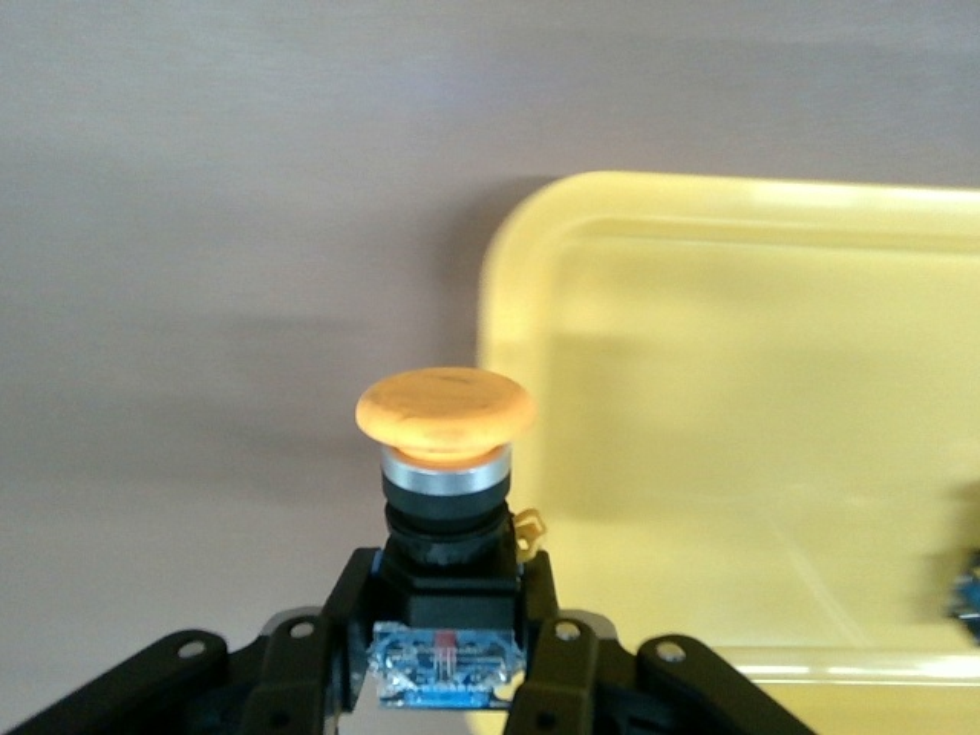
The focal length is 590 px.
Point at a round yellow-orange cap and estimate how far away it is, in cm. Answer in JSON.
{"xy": [447, 417], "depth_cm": 11.8}
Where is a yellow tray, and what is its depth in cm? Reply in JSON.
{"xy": [746, 356], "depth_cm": 23.2}
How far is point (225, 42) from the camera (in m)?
0.191
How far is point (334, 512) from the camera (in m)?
0.257
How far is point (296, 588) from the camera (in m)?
0.271
